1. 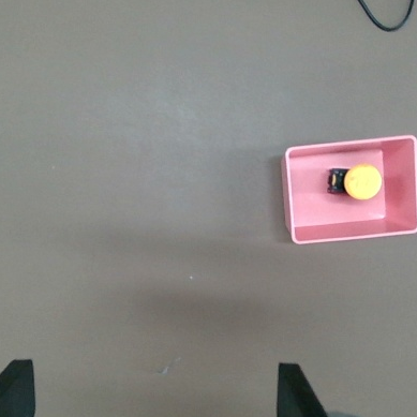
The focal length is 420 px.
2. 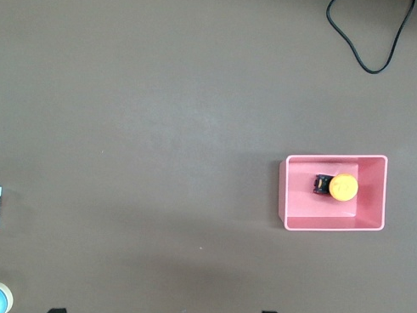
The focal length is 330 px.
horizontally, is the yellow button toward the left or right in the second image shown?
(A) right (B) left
(A) right
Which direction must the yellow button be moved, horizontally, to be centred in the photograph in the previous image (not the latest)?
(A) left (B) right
(A) left
